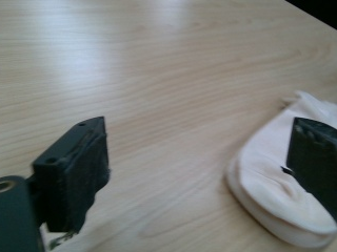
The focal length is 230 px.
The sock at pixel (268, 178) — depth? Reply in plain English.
From the lens, the sock at pixel (268, 178) is about 15.6 centimetres away.
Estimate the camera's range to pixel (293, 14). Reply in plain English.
The estimated depth of pixel (293, 14) from the camera is 48.4 centimetres.
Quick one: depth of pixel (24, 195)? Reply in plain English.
From the viewpoint of this photo, pixel (24, 195) is 5.9 centimetres away.
